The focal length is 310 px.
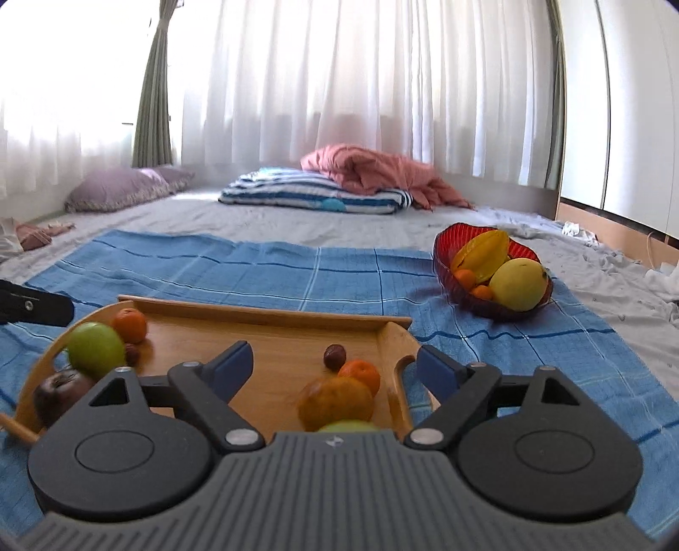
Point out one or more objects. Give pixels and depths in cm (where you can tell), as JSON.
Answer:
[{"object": "red bowl", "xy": [449, 254], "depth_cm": 50.5}, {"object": "dark red apple", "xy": [59, 391]}, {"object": "brown date", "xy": [335, 355], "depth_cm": 29.3}, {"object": "striped pillow", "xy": [314, 196], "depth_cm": 109.3}]

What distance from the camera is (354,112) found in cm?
150.1

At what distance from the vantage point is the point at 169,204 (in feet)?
3.85

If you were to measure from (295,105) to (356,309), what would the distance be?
1425 millimetres

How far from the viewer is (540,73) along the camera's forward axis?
1.27 metres

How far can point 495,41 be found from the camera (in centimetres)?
124.1

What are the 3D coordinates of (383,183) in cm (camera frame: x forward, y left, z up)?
(110.2, -17.3, 31.0)

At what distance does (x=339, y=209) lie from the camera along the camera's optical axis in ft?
3.51

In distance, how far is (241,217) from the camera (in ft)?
3.10

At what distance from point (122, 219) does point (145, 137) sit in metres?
0.83

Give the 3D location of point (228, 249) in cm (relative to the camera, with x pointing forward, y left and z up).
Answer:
(59.7, 20.9, 4.0)

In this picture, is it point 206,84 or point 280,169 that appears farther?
point 206,84

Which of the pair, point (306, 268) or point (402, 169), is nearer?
point (306, 268)

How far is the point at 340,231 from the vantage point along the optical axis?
831mm

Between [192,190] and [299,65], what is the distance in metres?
0.87

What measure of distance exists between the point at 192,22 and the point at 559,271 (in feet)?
6.89

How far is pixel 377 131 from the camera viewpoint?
151.7 centimetres
